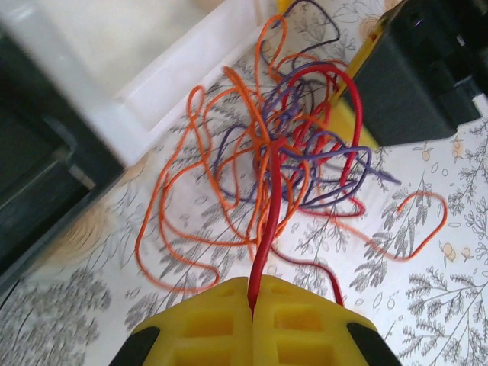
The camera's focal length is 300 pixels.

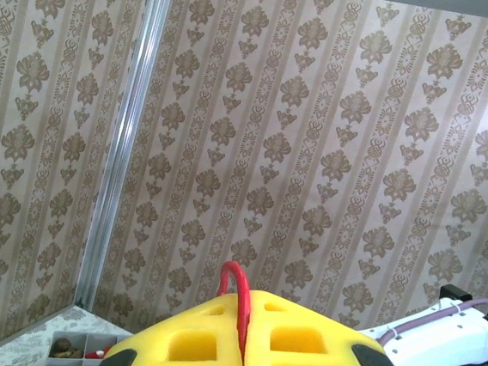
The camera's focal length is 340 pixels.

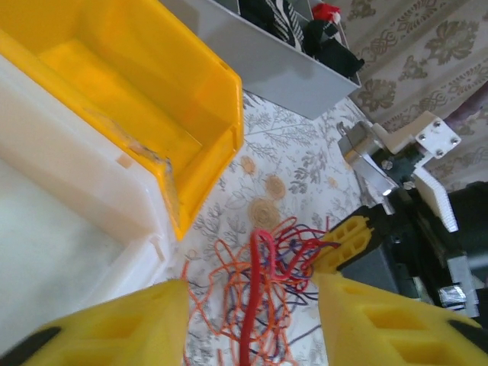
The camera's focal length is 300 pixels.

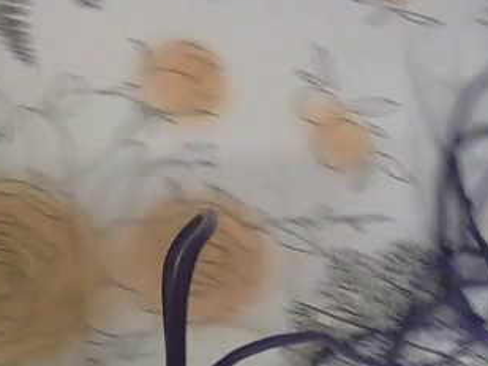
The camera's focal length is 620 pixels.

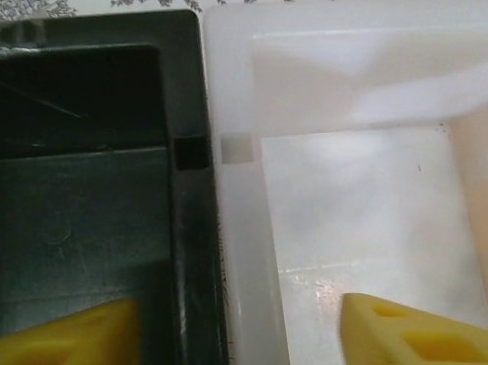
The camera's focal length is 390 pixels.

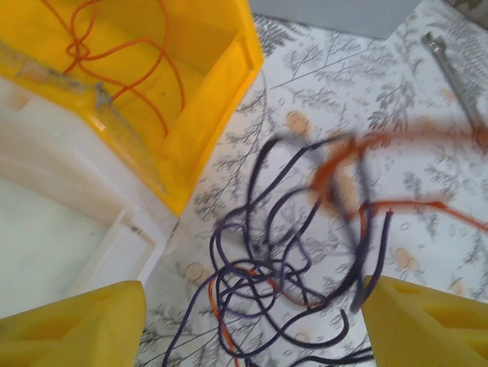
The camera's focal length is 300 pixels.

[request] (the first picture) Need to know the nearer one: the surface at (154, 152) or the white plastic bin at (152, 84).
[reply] The white plastic bin at (152, 84), by the look of it.
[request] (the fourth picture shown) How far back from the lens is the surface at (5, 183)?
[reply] Roughly 12.2 cm.
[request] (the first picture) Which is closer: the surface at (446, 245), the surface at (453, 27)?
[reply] The surface at (453, 27) is closer to the camera.
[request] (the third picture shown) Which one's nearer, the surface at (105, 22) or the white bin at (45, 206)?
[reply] Closer: the white bin at (45, 206)
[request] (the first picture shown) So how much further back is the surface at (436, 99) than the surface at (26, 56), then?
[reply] That's about 5.0 cm.
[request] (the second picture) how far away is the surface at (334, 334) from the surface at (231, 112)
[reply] My estimate is 78.1 cm.
